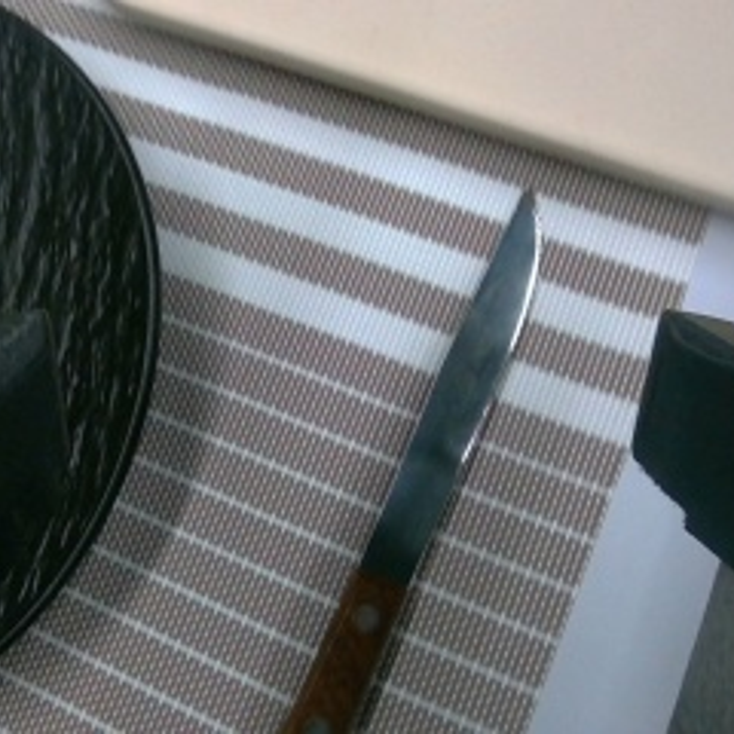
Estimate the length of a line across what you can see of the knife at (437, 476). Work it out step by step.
Real span: about 1.5 cm
Endpoints: (402, 461), (458, 486)
Apparent span = sqrt((458 - 402)^2 + (486 - 461)^2) = 61 px
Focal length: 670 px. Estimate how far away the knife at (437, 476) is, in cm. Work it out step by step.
Distance = focal length * real span / apparent span = 670 * 1.5 / 61 = 16.5 cm
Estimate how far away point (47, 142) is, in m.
0.179
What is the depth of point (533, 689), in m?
0.159
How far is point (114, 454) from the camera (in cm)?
15.6
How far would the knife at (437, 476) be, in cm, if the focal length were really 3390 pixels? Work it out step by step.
Distance = focal length * real span / apparent span = 3390 * 1.5 / 61 = 83.4 cm
